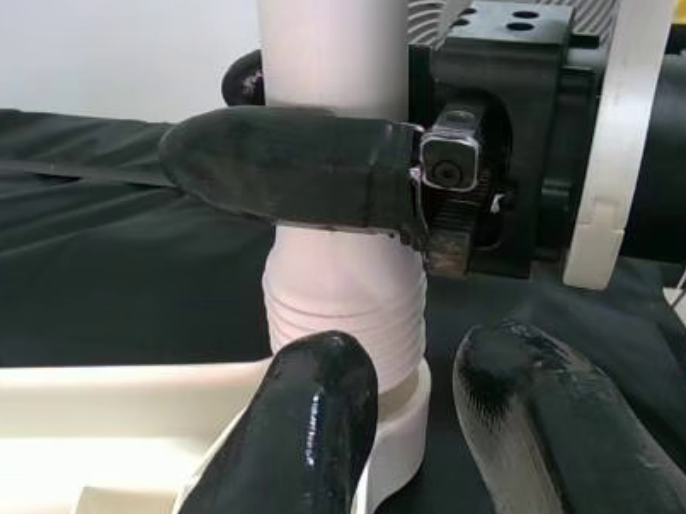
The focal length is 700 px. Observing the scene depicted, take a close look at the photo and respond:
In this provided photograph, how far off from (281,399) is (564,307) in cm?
30.6

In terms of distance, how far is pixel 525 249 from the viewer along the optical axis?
0.147 m

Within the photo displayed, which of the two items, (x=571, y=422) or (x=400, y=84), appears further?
(x=400, y=84)

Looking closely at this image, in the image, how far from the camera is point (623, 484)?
0.061 m

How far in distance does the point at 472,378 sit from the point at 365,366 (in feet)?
0.053

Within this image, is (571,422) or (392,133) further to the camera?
(392,133)

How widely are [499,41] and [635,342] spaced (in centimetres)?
23.7

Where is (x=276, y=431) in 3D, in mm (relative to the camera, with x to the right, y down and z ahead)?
(-7, 17, 68)

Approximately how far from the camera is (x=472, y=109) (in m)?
0.137

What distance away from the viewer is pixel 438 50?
0.465ft

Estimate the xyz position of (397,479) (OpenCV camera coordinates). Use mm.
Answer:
(18, 76, 233)

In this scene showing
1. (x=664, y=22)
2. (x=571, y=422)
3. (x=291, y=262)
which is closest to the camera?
(x=571, y=422)

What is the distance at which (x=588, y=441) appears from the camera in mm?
65

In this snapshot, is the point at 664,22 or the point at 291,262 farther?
the point at 291,262

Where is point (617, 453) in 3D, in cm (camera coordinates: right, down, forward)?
(2.6, 1.8, 6.4)

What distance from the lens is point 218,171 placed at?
153mm

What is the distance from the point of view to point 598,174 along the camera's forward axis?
135 mm

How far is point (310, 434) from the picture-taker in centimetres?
6.7

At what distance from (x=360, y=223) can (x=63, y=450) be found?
0.435ft

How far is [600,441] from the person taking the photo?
6.5cm

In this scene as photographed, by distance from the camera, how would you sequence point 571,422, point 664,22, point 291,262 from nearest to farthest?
point 571,422 < point 664,22 < point 291,262

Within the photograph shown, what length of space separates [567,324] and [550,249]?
21.0cm

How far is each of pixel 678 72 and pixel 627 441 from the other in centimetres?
10.0
